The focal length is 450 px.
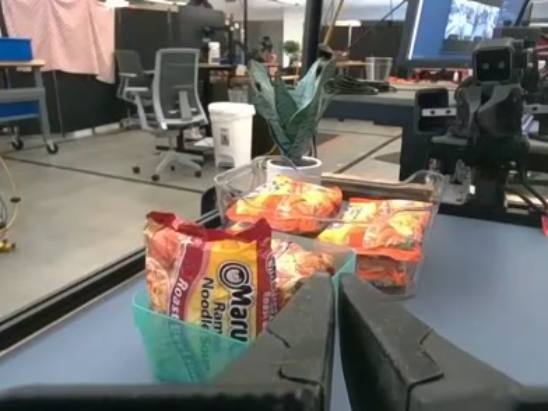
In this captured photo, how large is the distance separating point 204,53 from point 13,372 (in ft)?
14.123

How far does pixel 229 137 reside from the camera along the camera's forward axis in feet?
13.708

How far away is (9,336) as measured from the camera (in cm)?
40.4

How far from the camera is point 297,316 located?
0.080 metres

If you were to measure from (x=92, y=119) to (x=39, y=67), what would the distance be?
3.445 feet

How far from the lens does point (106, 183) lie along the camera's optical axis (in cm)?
391.4

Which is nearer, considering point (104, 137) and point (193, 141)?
point (193, 141)

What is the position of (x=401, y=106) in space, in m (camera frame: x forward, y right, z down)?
(1.108, 0.317, -0.243)

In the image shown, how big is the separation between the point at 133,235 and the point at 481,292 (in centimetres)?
261.0

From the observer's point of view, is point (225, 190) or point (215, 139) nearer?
point (225, 190)

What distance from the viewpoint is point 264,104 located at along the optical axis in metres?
0.731

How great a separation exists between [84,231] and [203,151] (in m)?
1.934

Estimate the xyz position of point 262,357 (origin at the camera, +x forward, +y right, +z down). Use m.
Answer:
(0.065, -0.002, 0.022)

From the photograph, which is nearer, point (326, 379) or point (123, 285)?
point (326, 379)

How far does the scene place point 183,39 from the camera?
4.268m

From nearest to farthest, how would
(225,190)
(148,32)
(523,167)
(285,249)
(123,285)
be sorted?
1. (285,249)
2. (123,285)
3. (225,190)
4. (523,167)
5. (148,32)

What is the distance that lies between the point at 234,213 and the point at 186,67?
361.2 centimetres

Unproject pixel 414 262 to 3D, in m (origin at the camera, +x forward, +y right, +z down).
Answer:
(0.468, 0.148, 0.059)

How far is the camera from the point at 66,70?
5.351m

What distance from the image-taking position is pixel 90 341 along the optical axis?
1.335 feet

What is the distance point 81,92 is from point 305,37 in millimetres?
4935

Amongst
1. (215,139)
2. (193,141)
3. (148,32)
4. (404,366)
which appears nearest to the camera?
(404,366)

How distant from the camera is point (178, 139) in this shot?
4.600m
